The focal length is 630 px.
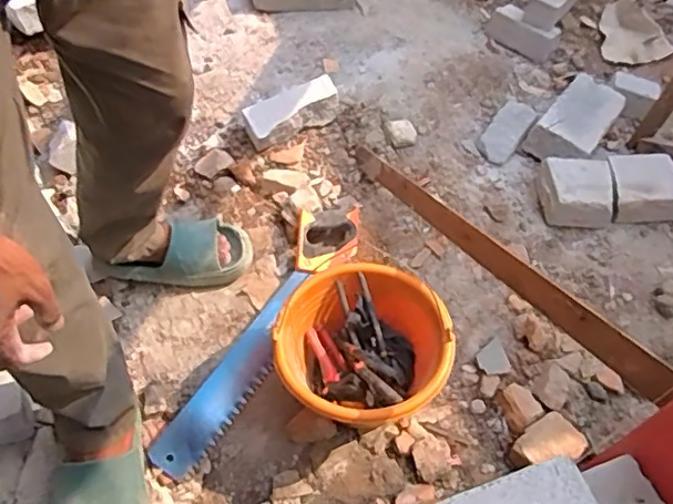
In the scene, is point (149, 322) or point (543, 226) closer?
point (149, 322)

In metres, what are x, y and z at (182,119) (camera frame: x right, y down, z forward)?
(-0.194, -0.168, 0.802)

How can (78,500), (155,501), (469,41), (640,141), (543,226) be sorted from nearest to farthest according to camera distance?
(78,500) < (155,501) < (543,226) < (640,141) < (469,41)

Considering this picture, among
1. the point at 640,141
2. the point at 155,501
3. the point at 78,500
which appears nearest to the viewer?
the point at 78,500

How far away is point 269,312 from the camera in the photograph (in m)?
1.10

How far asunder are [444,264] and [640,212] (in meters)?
0.42

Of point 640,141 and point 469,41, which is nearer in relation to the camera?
point 640,141

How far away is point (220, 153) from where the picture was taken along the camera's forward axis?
1.32 meters

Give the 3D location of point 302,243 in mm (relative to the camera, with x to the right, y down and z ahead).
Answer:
(-61, -16, 1136)

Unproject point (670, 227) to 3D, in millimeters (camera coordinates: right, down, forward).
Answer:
(686, -50, 1289)

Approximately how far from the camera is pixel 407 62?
152.7cm

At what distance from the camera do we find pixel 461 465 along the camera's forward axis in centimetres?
97.6

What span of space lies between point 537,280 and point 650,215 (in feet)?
2.23

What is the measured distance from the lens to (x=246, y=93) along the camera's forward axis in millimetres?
1440

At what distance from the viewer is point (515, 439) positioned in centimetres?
98.2

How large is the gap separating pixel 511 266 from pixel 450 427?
0.35m

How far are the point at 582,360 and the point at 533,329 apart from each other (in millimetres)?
97

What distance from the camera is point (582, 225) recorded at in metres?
1.27

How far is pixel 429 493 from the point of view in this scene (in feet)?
3.11

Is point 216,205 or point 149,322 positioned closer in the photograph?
point 149,322

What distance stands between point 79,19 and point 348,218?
0.66m

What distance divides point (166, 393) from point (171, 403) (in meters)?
0.02

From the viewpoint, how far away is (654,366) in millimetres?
561
